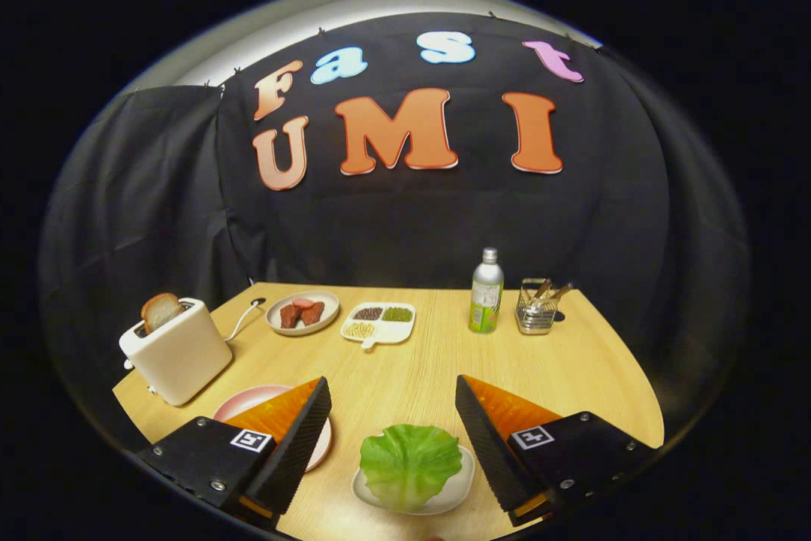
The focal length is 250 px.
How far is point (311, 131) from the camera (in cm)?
68.3
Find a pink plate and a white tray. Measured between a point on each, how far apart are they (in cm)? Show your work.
Pink plate: pixel (255, 395), depth ≈ 31.2 cm
White tray: pixel (392, 331), depth ≈ 48.5 cm
Offset across the image ≈ 24.1 cm
Depth offset = 48.5 - 31.2 = 17.3 cm
Distance = √(offset across the image² + depth offset²) = √(24.1² + 17.3²) = 29.7 cm
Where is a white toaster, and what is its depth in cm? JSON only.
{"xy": [188, 339], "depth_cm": 31.0}
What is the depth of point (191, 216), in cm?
82.0
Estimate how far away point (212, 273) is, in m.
0.950
